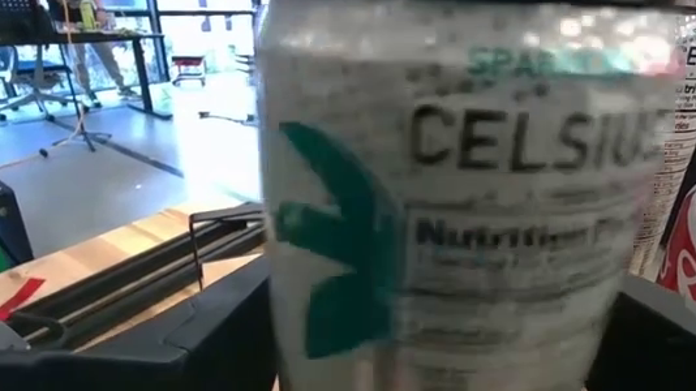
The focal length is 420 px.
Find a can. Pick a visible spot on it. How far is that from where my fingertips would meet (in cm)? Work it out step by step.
Where the fingertips would meet: pixel (432, 265), depth ≈ 10.9 cm
Can: pixel (452, 198), depth ≈ 5.4 cm
Ahead = object depth - fingertip depth = 5.4 - 10.9 = -5.5 cm
Right of the fingertips ≈ -0.3 cm
Down from the fingertips ≈ -1.8 cm
Total distance = √(ahead² + right² + down²) = √((-5.5)² + (-0.3)² + (-1.8)²) = 5.8 cm
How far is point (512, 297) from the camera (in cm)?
6.1
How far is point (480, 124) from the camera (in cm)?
5.0
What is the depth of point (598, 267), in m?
0.064
